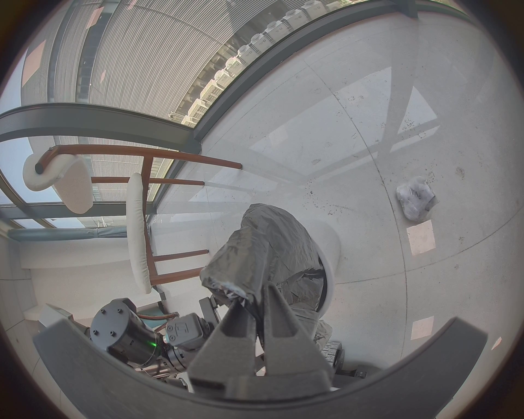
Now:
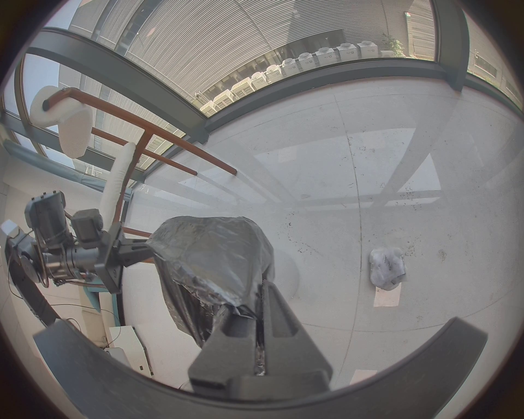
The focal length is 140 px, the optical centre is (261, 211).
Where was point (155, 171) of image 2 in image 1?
[163, 199]
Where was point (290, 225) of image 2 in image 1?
[312, 193]
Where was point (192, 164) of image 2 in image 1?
[197, 177]
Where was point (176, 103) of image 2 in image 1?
[159, 126]
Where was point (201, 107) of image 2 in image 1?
[181, 122]
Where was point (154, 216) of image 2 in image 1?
[179, 238]
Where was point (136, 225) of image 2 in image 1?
[164, 254]
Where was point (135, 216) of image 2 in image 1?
[160, 246]
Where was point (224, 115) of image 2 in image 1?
[207, 120]
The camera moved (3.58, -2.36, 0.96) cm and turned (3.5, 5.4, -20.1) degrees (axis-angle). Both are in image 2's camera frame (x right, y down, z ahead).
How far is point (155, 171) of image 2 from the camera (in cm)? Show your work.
In image 1: (163, 199)
Lens distortion: too large to triangulate
Depth by eye: about 131.7 cm
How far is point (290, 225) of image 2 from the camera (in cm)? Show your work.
In image 1: (312, 193)
Lens distortion: small
Corrected for the turn = (312, 193) rotated by (-3.5, -5.4, 20.1) degrees = (299, 218)
Disparity in x = 299 - 290 = 9 px, too small to triangulate
Depth by eye: about 44.3 cm
